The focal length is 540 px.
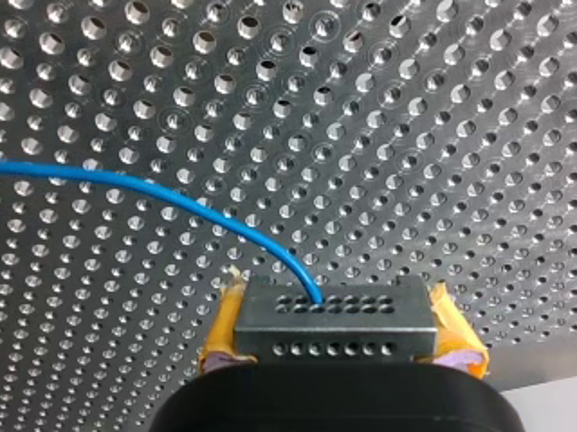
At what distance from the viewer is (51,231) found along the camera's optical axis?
0.309 m

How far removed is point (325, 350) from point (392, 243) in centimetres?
21.1

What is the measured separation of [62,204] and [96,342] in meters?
0.123

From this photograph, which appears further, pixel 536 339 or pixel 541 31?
pixel 536 339

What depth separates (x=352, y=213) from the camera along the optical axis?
0.298m

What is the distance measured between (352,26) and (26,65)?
0.462ft

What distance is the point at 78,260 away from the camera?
0.323 meters

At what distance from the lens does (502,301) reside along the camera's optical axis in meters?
0.349

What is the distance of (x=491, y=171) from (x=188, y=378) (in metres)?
0.264

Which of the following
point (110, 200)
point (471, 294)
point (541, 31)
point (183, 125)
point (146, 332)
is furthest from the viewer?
point (146, 332)

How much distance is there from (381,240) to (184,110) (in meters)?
0.133

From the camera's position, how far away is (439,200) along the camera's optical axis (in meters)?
0.295

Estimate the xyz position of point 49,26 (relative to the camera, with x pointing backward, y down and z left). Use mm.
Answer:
(-232, -78, 97)

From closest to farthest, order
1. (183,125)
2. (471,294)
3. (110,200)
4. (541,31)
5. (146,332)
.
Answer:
1. (541,31)
2. (183,125)
3. (110,200)
4. (471,294)
5. (146,332)

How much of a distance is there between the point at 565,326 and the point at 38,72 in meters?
0.353

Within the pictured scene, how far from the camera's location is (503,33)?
0.759 feet

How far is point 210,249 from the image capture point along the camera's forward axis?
1.045 ft

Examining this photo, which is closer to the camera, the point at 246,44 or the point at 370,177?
the point at 246,44

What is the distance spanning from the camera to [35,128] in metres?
0.265

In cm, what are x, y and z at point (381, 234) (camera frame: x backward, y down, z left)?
(-30.9, 1.1, -5.4)

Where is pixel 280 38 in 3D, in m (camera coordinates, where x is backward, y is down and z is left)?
(-0.236, -0.076, 0.003)

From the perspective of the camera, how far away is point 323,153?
275mm

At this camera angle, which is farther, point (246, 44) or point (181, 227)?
point (181, 227)
